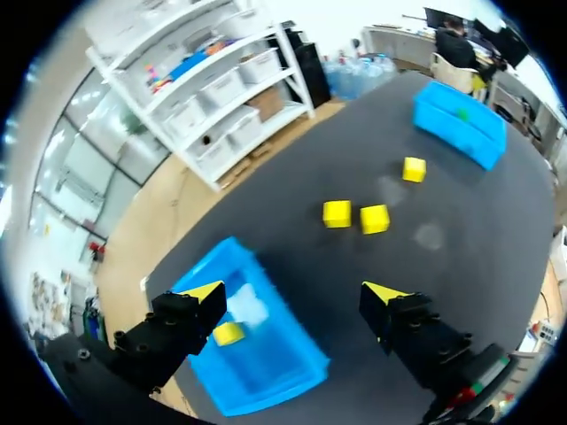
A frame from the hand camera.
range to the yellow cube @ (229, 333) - 23.2 centimetres
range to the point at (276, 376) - 20.2 centimetres
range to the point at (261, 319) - 25.3 centimetres
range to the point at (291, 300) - 25.9 centimetres
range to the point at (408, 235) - 24.4 centimetres
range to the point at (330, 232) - 28.9 centimetres
